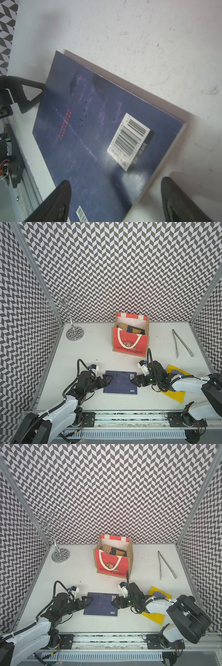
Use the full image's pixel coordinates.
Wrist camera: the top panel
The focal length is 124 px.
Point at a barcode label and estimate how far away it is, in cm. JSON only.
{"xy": [130, 141], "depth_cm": 10.3}
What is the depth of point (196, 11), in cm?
9.0
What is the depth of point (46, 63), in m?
0.247
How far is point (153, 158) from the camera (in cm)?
9.0
